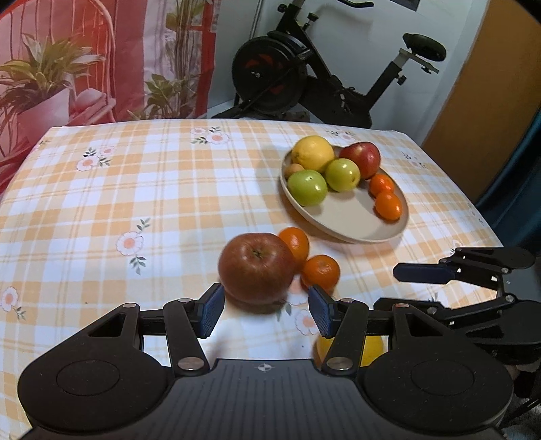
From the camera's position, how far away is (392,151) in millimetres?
494

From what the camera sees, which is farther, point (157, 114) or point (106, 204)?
point (157, 114)

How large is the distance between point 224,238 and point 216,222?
0.024 metres

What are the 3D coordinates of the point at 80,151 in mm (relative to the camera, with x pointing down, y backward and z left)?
(-127, -314, 298)

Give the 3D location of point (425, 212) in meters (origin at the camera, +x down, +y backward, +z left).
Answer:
(-0.029, -0.372, -0.277)

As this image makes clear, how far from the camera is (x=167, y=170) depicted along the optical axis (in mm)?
318

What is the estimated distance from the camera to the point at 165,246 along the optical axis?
24.5cm

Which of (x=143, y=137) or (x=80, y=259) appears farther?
(x=143, y=137)

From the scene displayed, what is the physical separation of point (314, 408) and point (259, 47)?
146.7cm

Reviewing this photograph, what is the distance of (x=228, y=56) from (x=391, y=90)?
975mm

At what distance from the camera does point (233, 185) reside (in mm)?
321

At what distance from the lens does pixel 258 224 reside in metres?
0.287

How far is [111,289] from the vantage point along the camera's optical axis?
202 mm

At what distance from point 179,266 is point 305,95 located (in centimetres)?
127.3

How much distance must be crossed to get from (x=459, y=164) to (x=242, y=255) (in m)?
0.926

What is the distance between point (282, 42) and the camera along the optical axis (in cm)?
103.1

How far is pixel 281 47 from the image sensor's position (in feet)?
3.421

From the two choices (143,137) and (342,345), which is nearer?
(342,345)

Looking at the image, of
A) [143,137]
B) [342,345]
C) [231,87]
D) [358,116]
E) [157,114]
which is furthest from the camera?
[231,87]

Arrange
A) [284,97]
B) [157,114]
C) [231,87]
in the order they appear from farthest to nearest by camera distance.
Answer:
[231,87] > [284,97] > [157,114]

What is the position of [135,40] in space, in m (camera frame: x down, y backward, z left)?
(-0.494, -0.457, 0.341)

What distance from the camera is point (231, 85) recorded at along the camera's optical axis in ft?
4.768

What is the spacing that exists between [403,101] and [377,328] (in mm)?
1481
